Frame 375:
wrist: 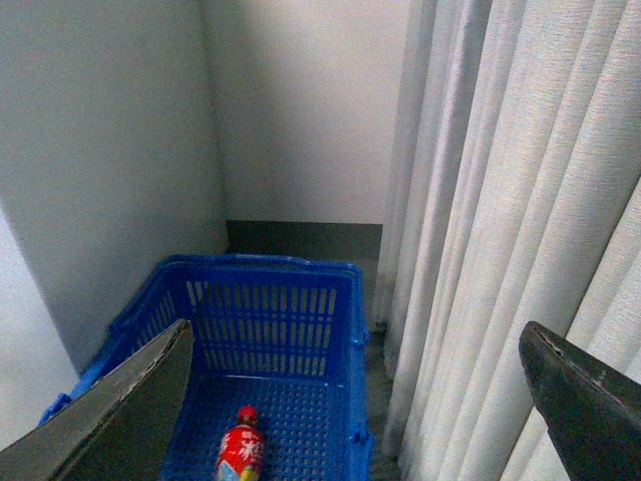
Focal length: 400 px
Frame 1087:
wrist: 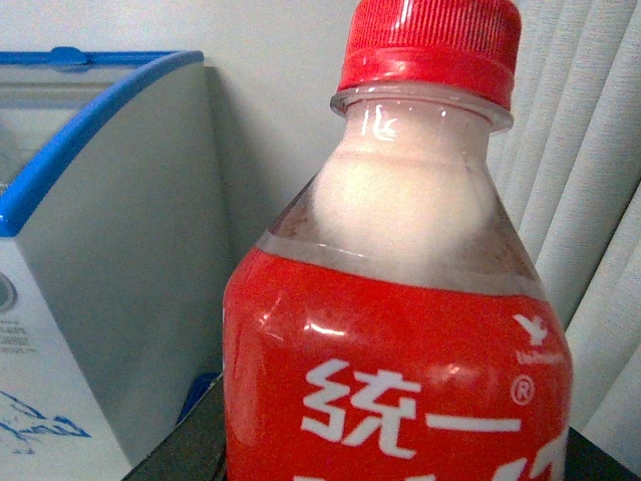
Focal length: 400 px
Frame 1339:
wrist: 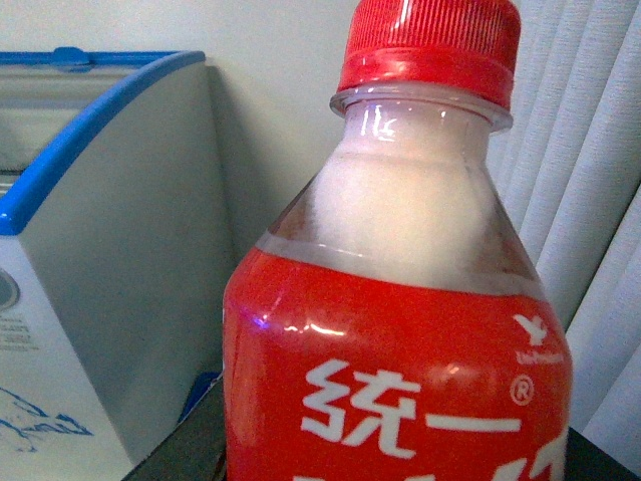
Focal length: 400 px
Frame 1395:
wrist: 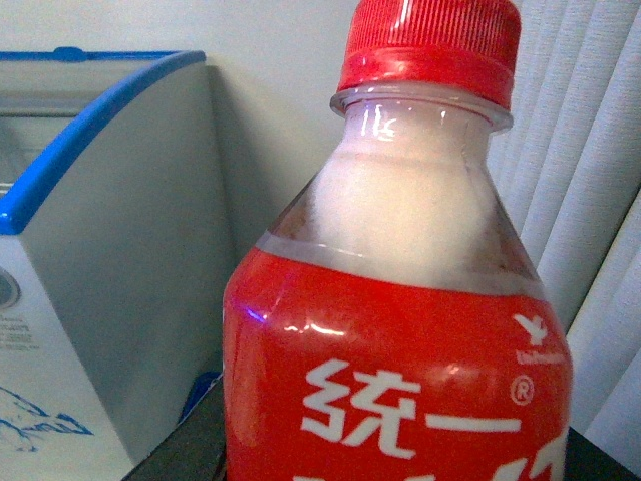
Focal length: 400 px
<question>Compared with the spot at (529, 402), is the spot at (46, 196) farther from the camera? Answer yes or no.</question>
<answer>yes</answer>
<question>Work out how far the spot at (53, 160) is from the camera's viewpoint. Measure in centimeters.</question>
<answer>approximately 37.3 cm</answer>
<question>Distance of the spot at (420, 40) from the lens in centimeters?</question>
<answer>approximately 6.1 cm</answer>
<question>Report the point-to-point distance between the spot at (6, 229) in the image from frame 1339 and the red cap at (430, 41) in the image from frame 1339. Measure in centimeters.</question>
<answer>approximately 38.7 cm</answer>
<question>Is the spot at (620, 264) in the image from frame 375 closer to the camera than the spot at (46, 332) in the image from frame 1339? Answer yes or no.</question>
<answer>yes</answer>
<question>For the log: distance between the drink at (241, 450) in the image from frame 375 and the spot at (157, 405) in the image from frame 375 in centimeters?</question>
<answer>approximately 55.6 cm</answer>
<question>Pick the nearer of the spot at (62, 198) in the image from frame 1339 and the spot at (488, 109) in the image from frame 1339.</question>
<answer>the spot at (488, 109) in the image from frame 1339</answer>
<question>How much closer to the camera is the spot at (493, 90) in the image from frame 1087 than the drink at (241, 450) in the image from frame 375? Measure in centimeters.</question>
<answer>49.8 cm</answer>
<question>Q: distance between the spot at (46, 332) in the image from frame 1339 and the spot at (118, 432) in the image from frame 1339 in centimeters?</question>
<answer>approximately 17.1 cm</answer>
